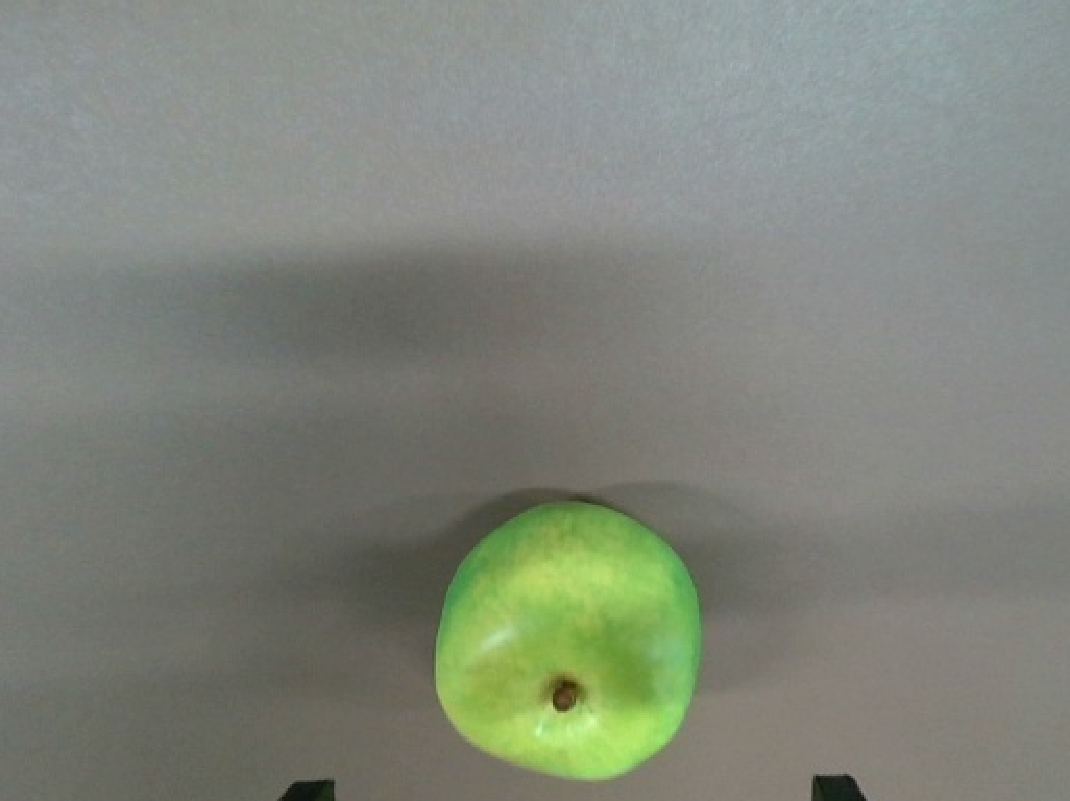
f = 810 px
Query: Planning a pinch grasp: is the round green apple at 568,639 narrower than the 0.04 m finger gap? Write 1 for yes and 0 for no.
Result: 0
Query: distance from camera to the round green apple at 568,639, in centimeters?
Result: Close to 21.2 cm.
